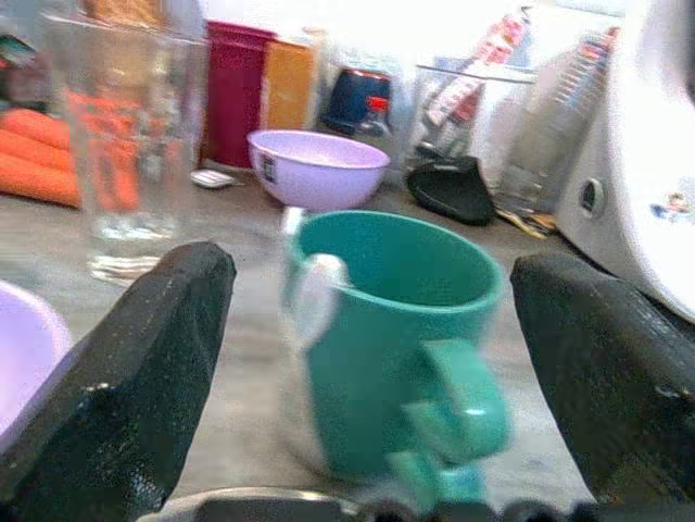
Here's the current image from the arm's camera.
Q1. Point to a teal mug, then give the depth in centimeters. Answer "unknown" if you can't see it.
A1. (389, 337), 13.5 centimetres

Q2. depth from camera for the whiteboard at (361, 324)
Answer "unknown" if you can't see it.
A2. unknown

